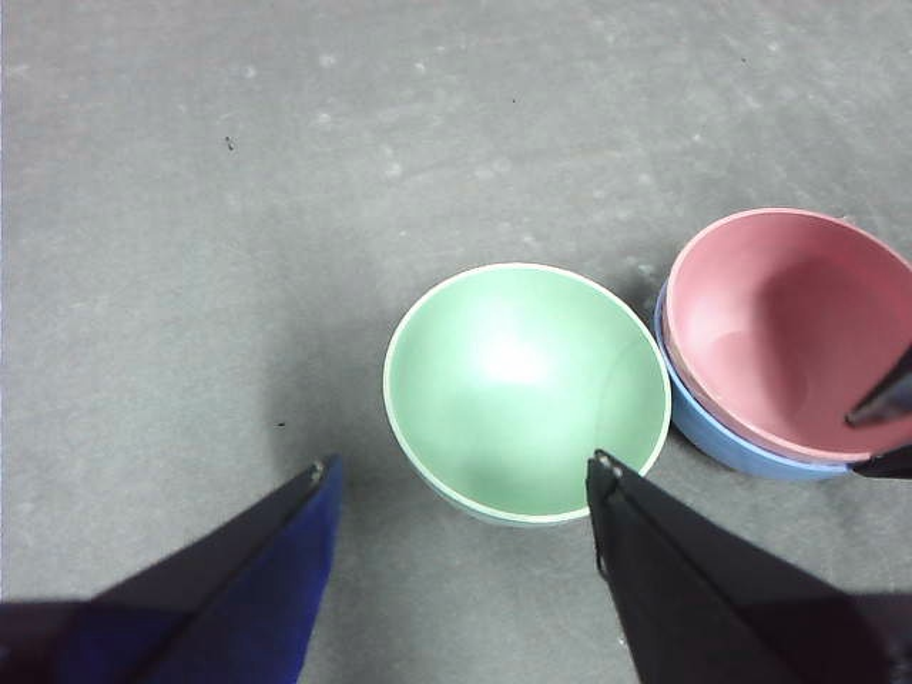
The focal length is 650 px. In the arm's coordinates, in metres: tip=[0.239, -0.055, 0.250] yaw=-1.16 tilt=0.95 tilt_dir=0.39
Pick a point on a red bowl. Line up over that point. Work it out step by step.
Red bowl: at (783, 328)
Spot straight below the gripper: (451, 661)
Error right in the image: about 0.214 m
Error up in the image: about 0.194 m
Image right, in the arm's axes = (cos(yaw), sin(yaw)) = (cos(-1.16), sin(-1.16)) = (0.399, -0.917)
Image up, in the arm's axes = (-sin(yaw), cos(yaw)) = (0.917, 0.399)
Move = error right * image right + error up * image up = 0.214 * (0.399, -0.917) + 0.194 * (0.917, 0.399) = (0.263, -0.119) m
Goal = tip + move = (0.239, -0.055) + (0.263, -0.119) = (0.502, -0.174) m
Distance to move = sqrt(0.263^2 + (-0.119)^2) = 0.289 m
Lined up before the move (within 0.02 m)? 0.289 >= 0.02, so no
